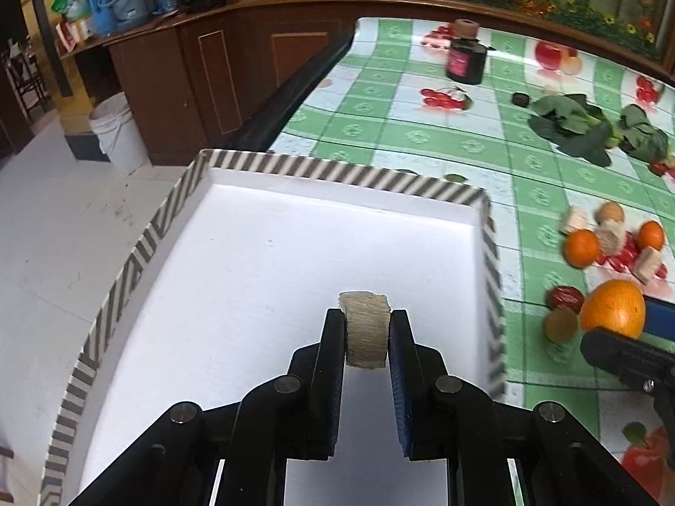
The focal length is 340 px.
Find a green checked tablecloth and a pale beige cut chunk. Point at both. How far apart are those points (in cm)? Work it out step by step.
Green checked tablecloth: pixel (423, 139), depth ≈ 33.4 cm
Pale beige cut chunk: pixel (365, 334), depth ≈ 11.7 cm
Difference in the image plane ≈ 15.0 cm
Depth difference = 33.4 - 11.7 = 21.7 cm
Total distance = sqrt(difference in the image plane^2 + depth difference^2) = sqrt(15.0^2 + 21.7^2) = 26.4 cm
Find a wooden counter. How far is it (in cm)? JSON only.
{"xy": [214, 57], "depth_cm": 112.1}
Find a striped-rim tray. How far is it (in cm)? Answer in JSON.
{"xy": [346, 178], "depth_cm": 24.9}
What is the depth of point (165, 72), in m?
1.080
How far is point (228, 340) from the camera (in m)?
0.187
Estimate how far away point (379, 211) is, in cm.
25.9
